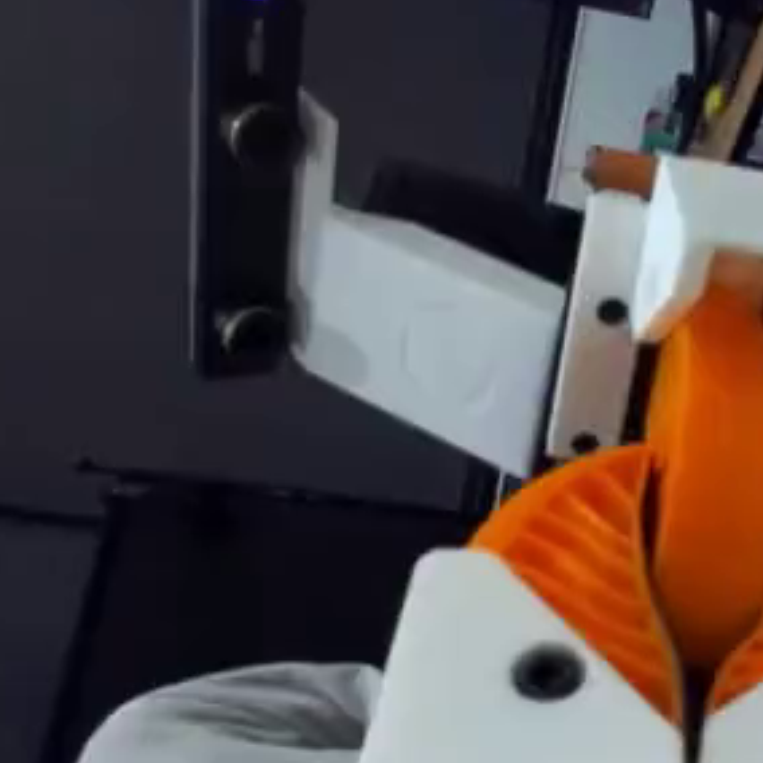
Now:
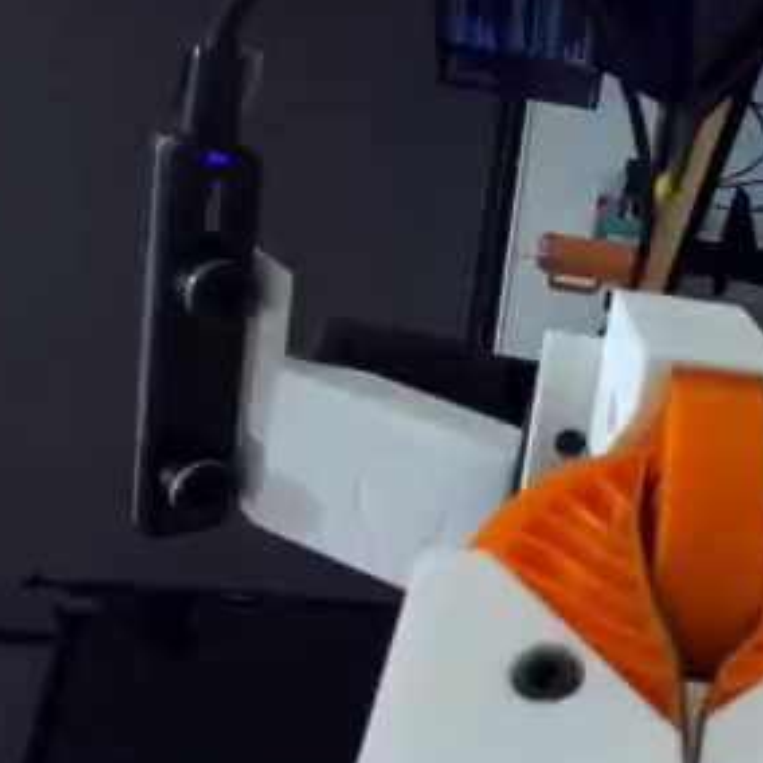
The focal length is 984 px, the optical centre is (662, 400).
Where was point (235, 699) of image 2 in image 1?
[274, 589]
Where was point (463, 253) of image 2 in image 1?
[508, 164]
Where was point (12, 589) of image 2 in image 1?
[62, 473]
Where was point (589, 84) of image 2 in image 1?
out of view
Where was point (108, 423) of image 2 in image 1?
[156, 315]
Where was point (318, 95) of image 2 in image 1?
out of view
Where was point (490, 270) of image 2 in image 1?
[535, 181]
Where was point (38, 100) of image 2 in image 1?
out of view
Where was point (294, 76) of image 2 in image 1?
out of view
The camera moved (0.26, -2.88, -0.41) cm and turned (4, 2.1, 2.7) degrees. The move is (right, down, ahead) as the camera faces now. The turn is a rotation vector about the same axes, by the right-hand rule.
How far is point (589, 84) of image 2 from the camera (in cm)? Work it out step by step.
In image 1: out of view, so can't triangulate
Depth ≈ 201.7 cm
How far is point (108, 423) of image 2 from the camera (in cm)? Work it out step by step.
In image 1: (156, 315)
Lens distortion: small
Corrected for the turn = (156, 315) rotated by (-4, -2.1, -2.7) degrees = (109, 408)
Disparity in y = 408 − 423 = -15 px
Pixels from centre = 408 − 400 = 8 px
Depth = (focal length × move down − pixels from centre × move ahead) ÷ disparity = (984 × (-2.88) − 8 × (-0.41)) ÷ (-15) = (-2833.92 − (-3.28)) ÷ (-15) = -2830.64 ÷ (-15) = 188.7 cm
